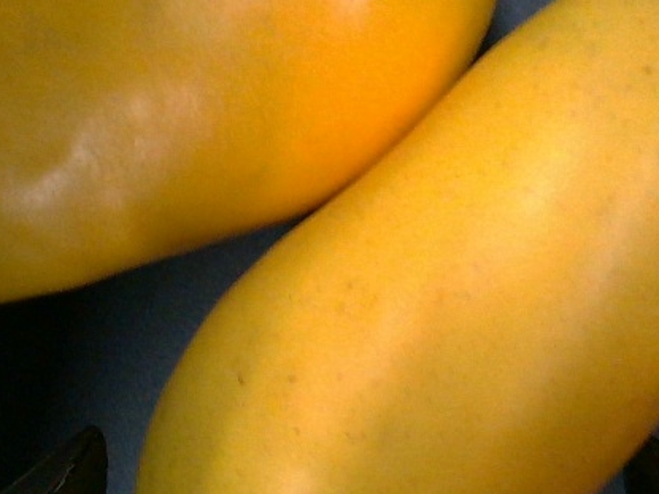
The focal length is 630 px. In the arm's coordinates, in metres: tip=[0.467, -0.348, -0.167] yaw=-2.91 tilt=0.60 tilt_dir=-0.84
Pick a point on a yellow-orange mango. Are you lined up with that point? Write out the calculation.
Yellow-orange mango: pixel (458, 353)
Spot straight below the gripper: (362, 454)
Gap right in the picture ~ 0.017 m
Gap up in the picture ~ 0.019 m
Picture right, in the arm's axes = (cos(yaw), sin(yaw)) = (cos(-2.91), sin(-2.91)) = (-0.973, -0.230)
Picture up, in the arm's axes = (-sin(yaw), cos(yaw)) = (0.230, -0.973)
Move = gap right * picture right + gap up * picture up = 0.017 * (-0.973, -0.230) + 0.019 * (0.230, -0.973) = (-0.012, -0.022) m
Goal = tip + move = (0.467, -0.348) + (-0.012, -0.022) = (0.455, -0.370) m
Distance to move = sqrt((-0.012)**2 + (-0.022)**2) = 0.025 m
Lined up (within 0.02 m)? 0.025 >= 0.02, so no
